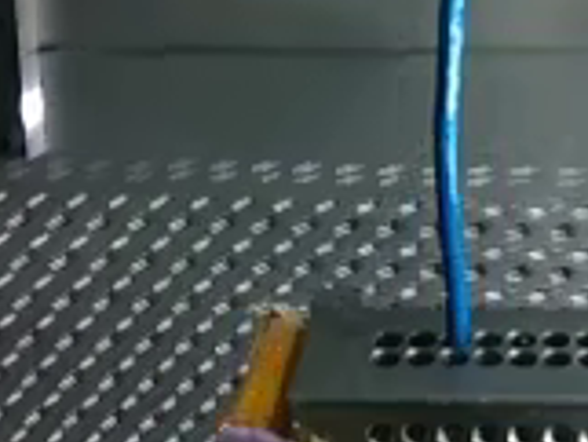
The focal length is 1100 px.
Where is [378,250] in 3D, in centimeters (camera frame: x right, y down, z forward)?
(3.8, 1.4, 51.0)

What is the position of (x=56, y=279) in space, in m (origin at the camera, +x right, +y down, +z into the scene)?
(-0.112, 0.028, 0.559)

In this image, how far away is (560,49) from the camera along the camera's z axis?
18.23 inches

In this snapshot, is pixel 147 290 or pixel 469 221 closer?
pixel 469 221

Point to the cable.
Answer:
(454, 93)

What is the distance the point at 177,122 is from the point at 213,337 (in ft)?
0.345

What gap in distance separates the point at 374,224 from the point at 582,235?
96mm

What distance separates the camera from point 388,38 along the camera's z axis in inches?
19.03

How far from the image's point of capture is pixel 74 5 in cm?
52.2

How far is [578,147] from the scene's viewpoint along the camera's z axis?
47.1 cm

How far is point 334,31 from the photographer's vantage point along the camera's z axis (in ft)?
1.608

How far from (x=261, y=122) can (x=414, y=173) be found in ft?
0.243

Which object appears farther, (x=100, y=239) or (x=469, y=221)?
(x=100, y=239)

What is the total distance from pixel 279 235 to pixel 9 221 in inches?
5.24

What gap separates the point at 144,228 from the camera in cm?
54.1

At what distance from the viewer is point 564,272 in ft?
1.608

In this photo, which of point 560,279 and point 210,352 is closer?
point 560,279

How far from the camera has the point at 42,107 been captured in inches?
21.20
